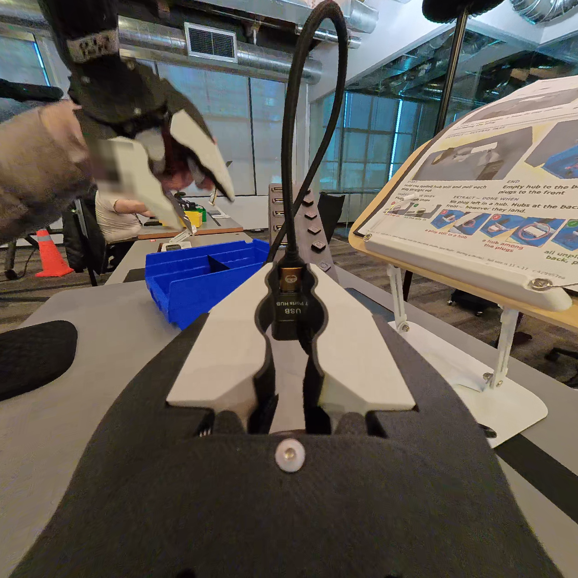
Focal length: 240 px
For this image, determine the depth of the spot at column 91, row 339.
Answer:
It's 423 mm away.
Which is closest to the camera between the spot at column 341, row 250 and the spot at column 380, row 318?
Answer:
The spot at column 380, row 318 is closer.
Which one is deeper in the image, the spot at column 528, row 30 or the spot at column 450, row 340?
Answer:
My answer is the spot at column 528, row 30.
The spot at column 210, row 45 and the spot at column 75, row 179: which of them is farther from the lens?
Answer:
The spot at column 210, row 45 is farther.
